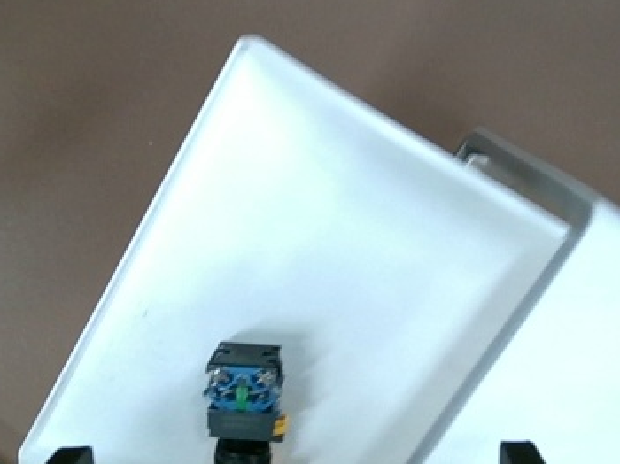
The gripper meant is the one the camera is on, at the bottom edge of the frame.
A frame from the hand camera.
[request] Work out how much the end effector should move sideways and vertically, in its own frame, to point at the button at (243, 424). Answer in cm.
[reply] Move 3.6 cm to the left and 6.7 cm down.
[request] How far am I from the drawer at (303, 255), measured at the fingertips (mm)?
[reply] approx 185 mm
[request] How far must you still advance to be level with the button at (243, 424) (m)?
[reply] About 0.164 m, forward only.
